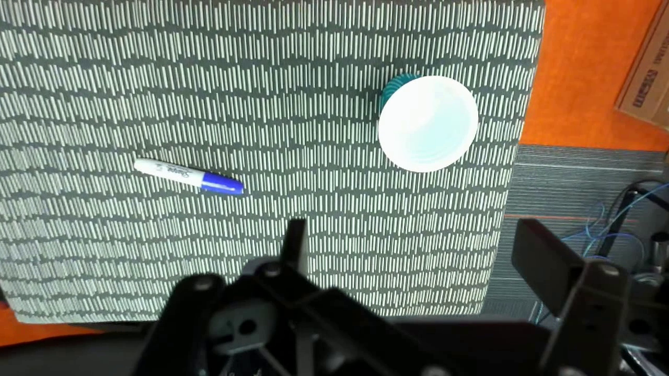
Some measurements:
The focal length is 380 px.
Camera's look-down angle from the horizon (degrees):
63
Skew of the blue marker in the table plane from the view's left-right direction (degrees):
20
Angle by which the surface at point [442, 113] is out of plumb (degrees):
87
